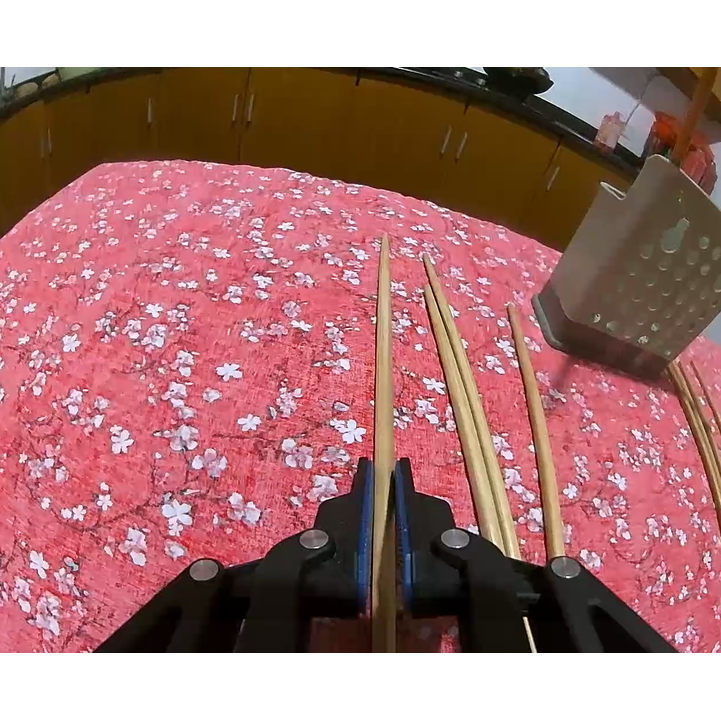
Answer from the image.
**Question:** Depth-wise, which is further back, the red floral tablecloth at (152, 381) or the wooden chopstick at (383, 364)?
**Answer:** the wooden chopstick

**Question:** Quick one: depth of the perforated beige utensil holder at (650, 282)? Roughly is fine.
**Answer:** around 16 centimeters

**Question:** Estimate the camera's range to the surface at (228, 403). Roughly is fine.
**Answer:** around 14 centimeters

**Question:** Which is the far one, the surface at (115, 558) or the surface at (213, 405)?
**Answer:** the surface at (213, 405)

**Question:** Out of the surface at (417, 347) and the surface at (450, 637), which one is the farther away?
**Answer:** the surface at (417, 347)

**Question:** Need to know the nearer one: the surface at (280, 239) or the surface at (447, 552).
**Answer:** the surface at (447, 552)

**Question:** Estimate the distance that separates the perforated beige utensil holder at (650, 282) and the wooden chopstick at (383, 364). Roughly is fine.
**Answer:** around 17 centimeters

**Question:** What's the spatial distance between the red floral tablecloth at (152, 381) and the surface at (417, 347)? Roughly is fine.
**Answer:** around 13 centimeters

